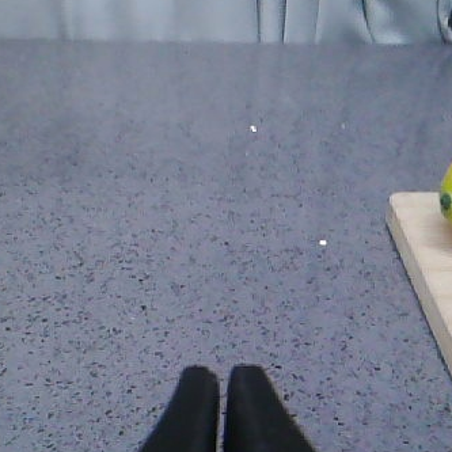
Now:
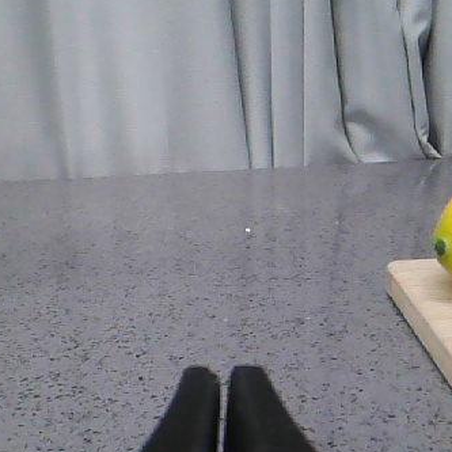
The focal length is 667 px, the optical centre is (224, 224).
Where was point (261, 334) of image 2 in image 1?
[260, 264]
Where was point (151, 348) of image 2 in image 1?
[153, 272]
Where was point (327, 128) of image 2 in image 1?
[344, 2]
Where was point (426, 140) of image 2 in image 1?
[447, 23]
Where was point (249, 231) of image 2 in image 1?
[253, 130]
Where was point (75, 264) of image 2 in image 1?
[77, 159]
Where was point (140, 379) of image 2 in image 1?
[143, 308]
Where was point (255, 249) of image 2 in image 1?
[259, 155]
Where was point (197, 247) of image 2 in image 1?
[201, 147]
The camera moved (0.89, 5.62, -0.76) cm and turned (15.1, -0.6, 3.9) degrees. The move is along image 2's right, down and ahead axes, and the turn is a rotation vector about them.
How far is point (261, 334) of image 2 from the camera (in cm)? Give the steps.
In image 1: (260, 264)
Lens distortion: small
Corrected for the turn = (260, 264) rotated by (-15.1, 0.6, -3.9) degrees = (278, 445)
Disparity in y = 445 - 334 = 111 px
Pixels from centre = 445 - 224 = 221 px
Depth = (focal length * move down - pixels from centre * move ahead) / disparity = (667 * 5.62 - 221 * (-0.76)) / 111 = (3748.54 - (-167.96)) / 111 = 3916.5 / 111 = 35.3 cm
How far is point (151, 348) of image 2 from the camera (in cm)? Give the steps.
In image 1: (153, 272)
Lens distortion: small
Corrected for the turn = (153, 272) rotated by (-15.1, 0.6, -3.9) degrees = (166, 461)
Disparity in y = 461 - 348 = 113 px
Pixels from centre = 461 - 224 = 237 px
Depth = (focal length * move down - pixels from centre * move ahead) / disparity = (667 * 5.62 - 237 * (-0.76)) / 113 = (3748.54 - (-180.12)) / 113 = 3928.66 / 113 = 34.8 cm
